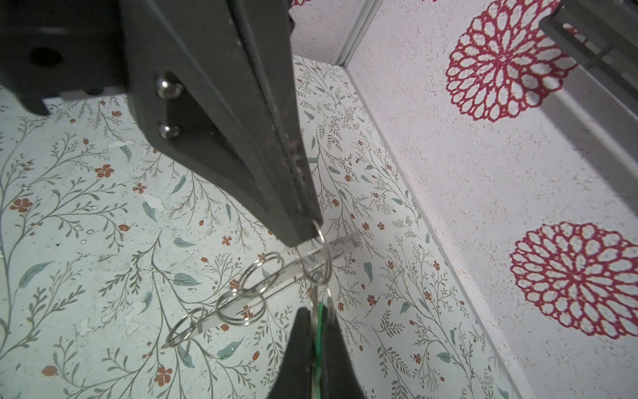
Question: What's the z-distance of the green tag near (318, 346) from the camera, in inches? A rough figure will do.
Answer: roughly 3 in

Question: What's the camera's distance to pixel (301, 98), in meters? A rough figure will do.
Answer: roughly 0.55 m

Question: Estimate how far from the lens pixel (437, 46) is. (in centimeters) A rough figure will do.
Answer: roughly 52 cm

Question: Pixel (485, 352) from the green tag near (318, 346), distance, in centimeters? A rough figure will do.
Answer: roughly 53 cm

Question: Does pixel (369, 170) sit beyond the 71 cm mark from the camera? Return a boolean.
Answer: false

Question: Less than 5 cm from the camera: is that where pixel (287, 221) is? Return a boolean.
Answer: false

